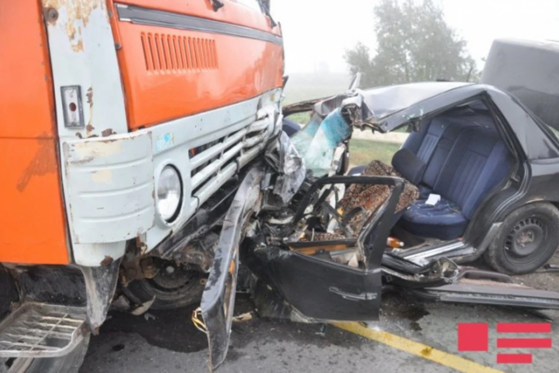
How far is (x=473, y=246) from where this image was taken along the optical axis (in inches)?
150

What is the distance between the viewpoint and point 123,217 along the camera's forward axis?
1689 millimetres

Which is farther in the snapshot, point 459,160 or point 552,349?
point 459,160

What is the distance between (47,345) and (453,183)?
11.7 feet

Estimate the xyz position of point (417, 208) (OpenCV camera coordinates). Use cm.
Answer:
(125, 20, 421)

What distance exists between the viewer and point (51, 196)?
169 cm

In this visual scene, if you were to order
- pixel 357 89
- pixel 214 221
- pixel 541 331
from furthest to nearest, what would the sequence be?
pixel 357 89 > pixel 541 331 > pixel 214 221

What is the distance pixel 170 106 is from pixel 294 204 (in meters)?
2.14

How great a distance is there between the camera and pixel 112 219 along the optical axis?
1.68 metres

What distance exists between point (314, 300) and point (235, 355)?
2.05 ft

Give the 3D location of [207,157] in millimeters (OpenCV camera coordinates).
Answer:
(-363, -148, 2365)

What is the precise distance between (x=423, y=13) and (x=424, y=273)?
1556 centimetres

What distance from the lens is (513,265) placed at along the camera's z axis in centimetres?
405

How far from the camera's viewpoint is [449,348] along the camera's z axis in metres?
3.11

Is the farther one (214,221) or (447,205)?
(447,205)

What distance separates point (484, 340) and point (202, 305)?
230cm

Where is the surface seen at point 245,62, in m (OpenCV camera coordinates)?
(-0.22, -0.79, 2.99)

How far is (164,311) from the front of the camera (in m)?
3.43

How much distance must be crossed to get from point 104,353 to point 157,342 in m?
0.33

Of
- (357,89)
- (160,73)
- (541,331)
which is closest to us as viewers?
(160,73)

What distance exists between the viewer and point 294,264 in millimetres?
2953

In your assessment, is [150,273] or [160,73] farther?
[150,273]

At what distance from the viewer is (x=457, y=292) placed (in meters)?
3.26
